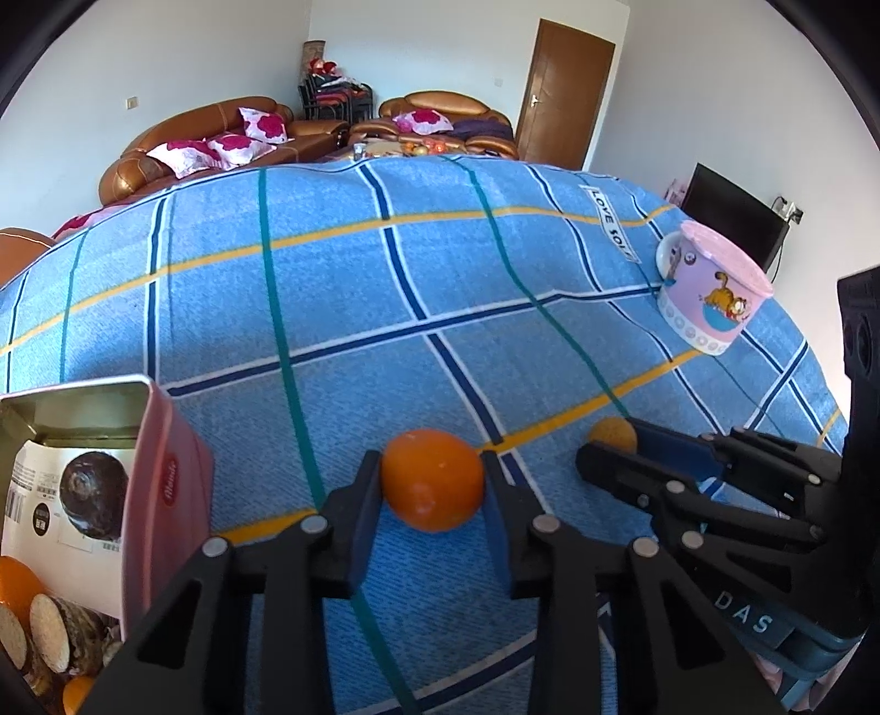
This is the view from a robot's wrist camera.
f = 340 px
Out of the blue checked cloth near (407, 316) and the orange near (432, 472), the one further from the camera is the blue checked cloth.
